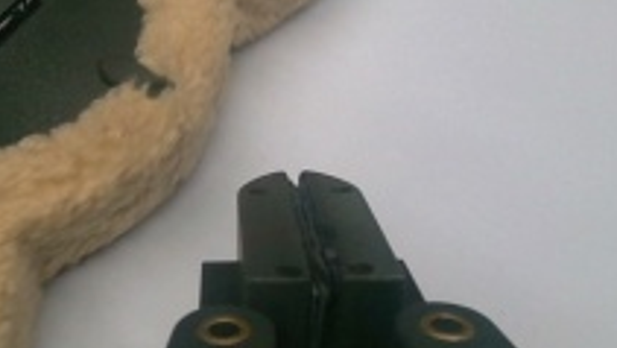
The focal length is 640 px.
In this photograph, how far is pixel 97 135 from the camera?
155 mm

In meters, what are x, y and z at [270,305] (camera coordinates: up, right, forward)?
(-0.016, -0.005, 0.076)

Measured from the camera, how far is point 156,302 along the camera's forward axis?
15.8 centimetres

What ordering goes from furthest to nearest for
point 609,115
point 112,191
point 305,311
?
point 609,115 → point 112,191 → point 305,311

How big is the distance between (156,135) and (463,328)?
0.107 m

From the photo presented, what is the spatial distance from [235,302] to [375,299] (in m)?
0.017

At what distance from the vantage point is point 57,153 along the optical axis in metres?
0.150

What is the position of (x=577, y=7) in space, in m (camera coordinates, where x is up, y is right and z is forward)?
(0.059, 0.094, 0.236)

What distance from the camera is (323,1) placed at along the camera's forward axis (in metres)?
0.223

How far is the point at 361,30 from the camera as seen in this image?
0.218 m

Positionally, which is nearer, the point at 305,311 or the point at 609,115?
the point at 305,311

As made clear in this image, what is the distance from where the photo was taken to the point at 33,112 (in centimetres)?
15.9

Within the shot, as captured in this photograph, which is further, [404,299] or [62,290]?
[62,290]

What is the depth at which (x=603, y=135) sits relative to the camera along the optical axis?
0.204m

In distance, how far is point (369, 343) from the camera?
77 mm

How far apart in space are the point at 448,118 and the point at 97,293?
0.116 metres

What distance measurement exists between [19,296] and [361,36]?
0.446ft

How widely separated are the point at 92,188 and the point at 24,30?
56 mm

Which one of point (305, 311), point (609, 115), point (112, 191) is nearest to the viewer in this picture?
point (305, 311)

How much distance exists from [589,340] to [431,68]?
93 mm

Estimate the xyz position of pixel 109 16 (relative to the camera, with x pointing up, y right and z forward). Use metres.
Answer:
(0.045, -0.056, 0.176)

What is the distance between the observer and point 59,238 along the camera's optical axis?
0.152 meters

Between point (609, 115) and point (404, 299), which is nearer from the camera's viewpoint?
point (404, 299)
